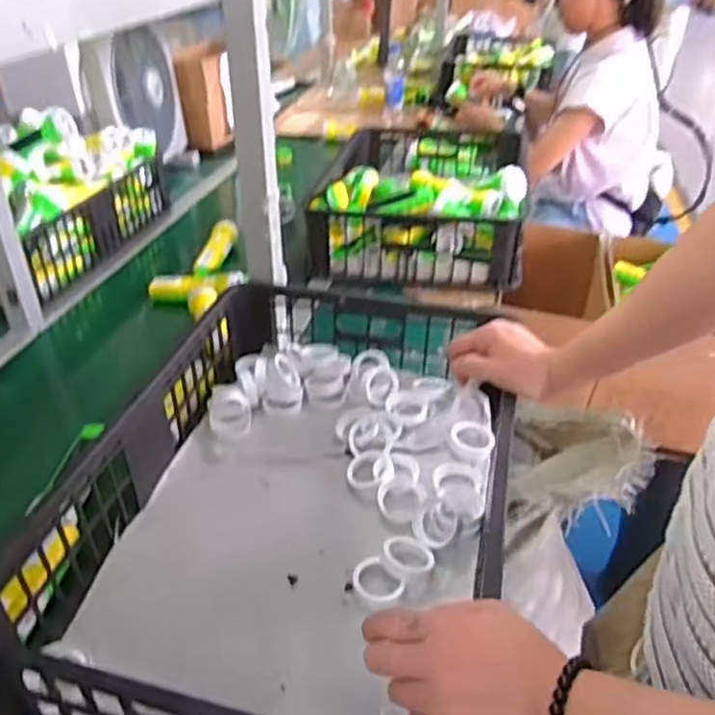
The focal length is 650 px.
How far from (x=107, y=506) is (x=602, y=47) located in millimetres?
1635

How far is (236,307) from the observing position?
2.883 feet

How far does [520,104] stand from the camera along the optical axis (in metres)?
2.003

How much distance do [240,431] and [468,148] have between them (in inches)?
42.33

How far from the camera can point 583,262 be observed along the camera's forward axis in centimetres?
140.1

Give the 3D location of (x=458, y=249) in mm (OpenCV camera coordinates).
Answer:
(173, -185, 1153)

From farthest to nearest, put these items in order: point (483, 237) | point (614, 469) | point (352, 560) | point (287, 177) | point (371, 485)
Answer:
1. point (287, 177)
2. point (483, 237)
3. point (614, 469)
4. point (371, 485)
5. point (352, 560)

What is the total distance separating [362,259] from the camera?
1189 millimetres

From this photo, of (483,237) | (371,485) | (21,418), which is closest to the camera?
(371,485)

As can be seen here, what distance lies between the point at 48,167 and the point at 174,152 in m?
0.641

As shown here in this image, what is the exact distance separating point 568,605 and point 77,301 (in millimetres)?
1002

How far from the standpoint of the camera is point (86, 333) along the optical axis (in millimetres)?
1242

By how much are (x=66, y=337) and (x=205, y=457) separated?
563 mm

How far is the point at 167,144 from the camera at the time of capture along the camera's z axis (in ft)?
5.685

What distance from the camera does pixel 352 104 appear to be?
7.251ft

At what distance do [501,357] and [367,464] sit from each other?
0.638ft

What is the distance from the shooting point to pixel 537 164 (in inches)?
73.33

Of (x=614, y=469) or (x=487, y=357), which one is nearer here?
(x=487, y=357)

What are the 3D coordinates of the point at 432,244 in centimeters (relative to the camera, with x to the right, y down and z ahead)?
(12.9, -19.5, 115.8)

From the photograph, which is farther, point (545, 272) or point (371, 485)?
point (545, 272)

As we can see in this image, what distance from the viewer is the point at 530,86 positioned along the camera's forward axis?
2.248 metres

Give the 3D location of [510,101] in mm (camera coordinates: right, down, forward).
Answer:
(450, -756, 2007)
